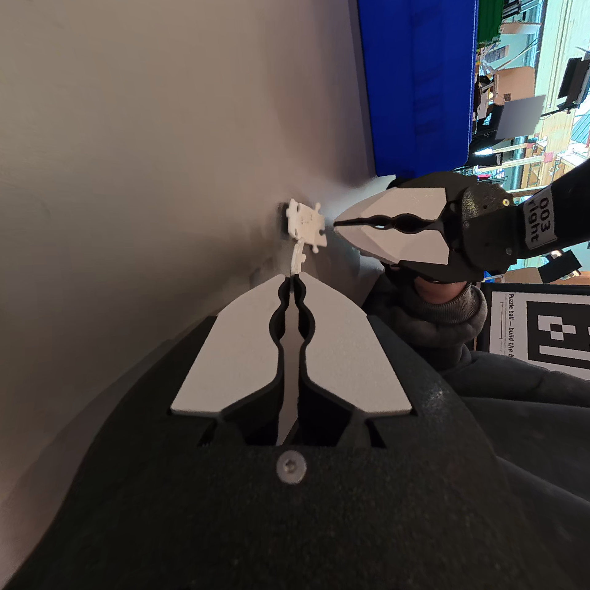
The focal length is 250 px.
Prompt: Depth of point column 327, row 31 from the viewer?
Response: roughly 0.213 m

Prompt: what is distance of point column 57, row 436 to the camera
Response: roughly 0.082 m

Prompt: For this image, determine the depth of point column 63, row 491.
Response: roughly 0.083 m

